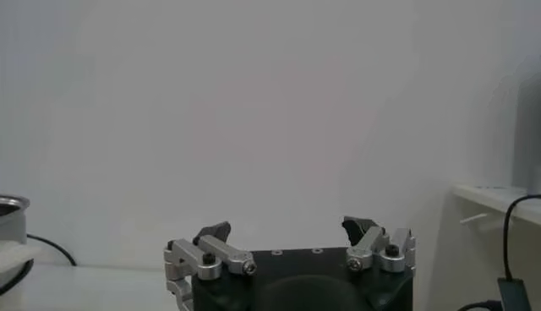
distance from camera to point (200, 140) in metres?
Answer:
around 0.606 m
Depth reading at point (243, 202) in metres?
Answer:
around 0.615 m
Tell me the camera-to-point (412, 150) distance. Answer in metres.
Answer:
around 0.582 m
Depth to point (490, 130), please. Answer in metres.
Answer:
around 0.570 m
